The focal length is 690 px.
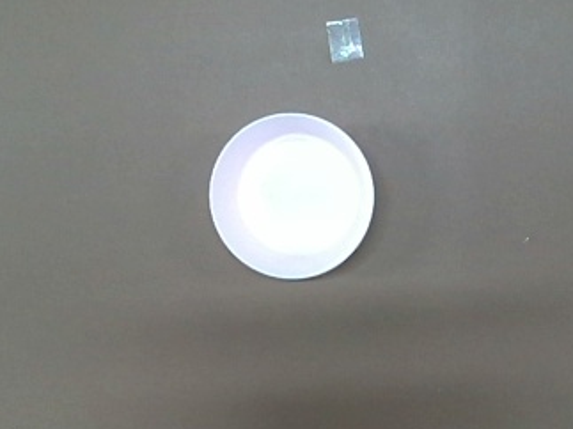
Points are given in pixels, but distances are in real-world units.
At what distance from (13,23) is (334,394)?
0.386m

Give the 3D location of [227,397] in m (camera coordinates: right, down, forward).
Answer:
(-0.048, 0.153, 0.564)

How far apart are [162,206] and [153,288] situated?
0.067 metres

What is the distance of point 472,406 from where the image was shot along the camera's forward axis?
538 mm

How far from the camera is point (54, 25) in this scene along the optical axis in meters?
0.556

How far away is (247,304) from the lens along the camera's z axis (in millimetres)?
556

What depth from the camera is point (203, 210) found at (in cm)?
55.4

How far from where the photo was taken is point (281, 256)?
1.772 ft

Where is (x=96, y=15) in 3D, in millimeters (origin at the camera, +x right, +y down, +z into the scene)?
(-144, -151, 551)

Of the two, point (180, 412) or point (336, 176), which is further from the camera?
point (180, 412)

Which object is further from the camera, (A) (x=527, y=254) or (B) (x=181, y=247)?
(B) (x=181, y=247)

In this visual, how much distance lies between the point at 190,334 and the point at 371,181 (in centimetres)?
19.2

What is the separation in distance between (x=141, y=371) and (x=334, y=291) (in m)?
0.175

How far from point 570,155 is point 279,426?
0.317 m

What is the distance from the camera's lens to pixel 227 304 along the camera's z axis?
21.98 inches

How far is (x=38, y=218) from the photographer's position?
571mm

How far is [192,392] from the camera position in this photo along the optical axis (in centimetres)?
56.8

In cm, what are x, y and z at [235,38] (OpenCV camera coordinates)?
(-3.8, -13.3, 54.0)

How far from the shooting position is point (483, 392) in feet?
1.761

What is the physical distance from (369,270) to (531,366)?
0.151 meters

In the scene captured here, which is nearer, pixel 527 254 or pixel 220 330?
pixel 527 254
